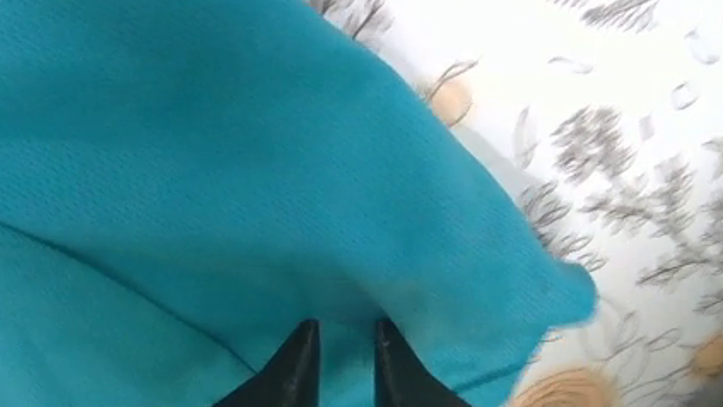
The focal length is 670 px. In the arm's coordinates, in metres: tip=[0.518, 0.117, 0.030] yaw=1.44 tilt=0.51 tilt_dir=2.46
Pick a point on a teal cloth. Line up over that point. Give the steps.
Teal cloth: at (98, 163)
Spot straight below the gripper: (338, 320)
Error right in the image ≈ -0.046 m
Error up in the image ≈ 0.040 m
Image right, in the arm's axes = (cos(yaw), sin(yaw)) = (cos(1.44), sin(1.44)) = (0.130, 0.991)
Image up, in the arm's axes = (-sin(yaw), cos(yaw)) = (-0.991, 0.130)
Move = error right · image right + error up · image up = -0.046 · (0.130, 0.991) + 0.040 · (-0.991, 0.130) = (-0.046, -0.040) m
Goal = tip + move = (0.518, 0.117) + (-0.046, -0.040) = (0.472, 0.077) m
Length of the move = √((-0.046)² + (-0.040)²) = 0.061 m
Already lined up (within 0.02 m)? 0.061 ≥ 0.02, so no
